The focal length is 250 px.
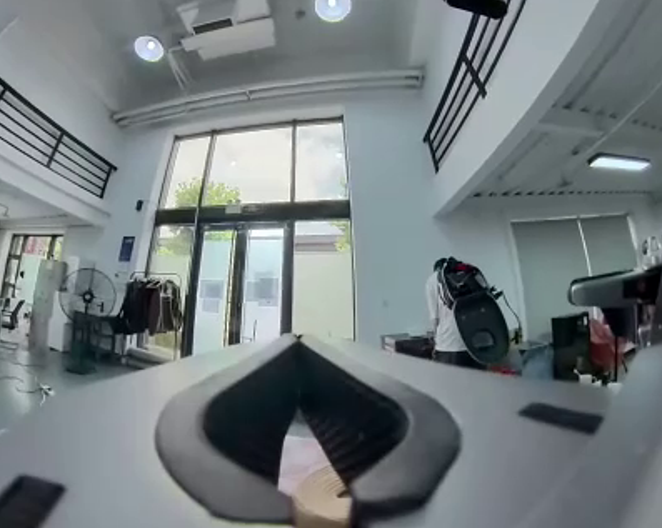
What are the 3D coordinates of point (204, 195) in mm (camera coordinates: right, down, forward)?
(-2195, -1141, 3894)

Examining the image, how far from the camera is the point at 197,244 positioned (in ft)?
12.317

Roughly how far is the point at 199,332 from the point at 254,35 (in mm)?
4765

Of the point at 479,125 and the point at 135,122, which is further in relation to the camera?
the point at 135,122

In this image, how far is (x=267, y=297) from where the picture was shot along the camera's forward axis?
366.0cm

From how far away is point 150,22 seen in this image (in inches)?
96.83

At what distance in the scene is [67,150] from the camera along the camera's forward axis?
2.642 meters

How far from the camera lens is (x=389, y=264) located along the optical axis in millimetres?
3412

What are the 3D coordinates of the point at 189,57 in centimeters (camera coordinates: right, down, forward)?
(-265.4, -390.1, 329.2)

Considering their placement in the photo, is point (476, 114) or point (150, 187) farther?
point (150, 187)

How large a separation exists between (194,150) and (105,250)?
101.35 inches

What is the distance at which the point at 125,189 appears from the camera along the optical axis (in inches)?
145.55

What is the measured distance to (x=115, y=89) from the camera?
321.2cm

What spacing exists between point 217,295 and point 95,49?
537.0 cm

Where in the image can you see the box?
(324, 518)

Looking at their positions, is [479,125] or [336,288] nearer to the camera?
[479,125]

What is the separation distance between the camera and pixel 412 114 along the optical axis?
3.659 m

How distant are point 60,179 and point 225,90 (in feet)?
10.579
